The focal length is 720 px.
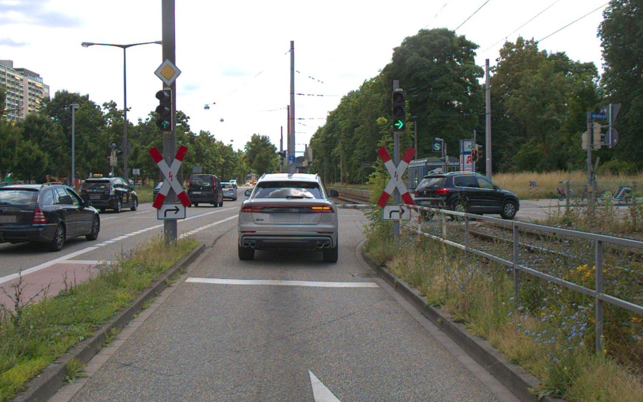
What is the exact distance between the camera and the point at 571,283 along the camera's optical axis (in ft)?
20.8

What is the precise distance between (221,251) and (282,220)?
9.73 ft

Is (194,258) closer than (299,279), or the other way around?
(299,279)

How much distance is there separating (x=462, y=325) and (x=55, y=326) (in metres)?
3.99

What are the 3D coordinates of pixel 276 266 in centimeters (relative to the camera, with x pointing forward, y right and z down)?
(1359, -84, 117)

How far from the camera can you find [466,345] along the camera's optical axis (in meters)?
7.11

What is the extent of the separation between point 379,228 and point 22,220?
8.04 m

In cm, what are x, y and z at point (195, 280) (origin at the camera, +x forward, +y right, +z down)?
(1124, -197, 119)

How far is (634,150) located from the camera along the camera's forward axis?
210 feet

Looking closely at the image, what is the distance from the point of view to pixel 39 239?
14576 mm

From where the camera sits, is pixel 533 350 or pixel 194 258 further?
pixel 194 258

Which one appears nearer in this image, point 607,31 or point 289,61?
point 289,61

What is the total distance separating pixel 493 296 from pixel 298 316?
225cm

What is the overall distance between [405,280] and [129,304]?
14.6 feet

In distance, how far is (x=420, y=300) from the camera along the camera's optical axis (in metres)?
9.42

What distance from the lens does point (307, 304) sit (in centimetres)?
944

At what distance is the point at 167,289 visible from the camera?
10317mm

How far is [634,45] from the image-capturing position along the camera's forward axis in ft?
209

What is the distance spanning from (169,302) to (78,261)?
210 inches

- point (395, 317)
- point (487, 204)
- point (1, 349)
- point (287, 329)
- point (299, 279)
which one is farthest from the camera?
point (487, 204)

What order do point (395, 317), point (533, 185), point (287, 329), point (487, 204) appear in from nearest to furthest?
point (287, 329) < point (395, 317) < point (487, 204) < point (533, 185)

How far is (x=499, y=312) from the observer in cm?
704

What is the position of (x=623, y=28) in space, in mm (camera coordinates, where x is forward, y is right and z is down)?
(65278, 27066, -14770)
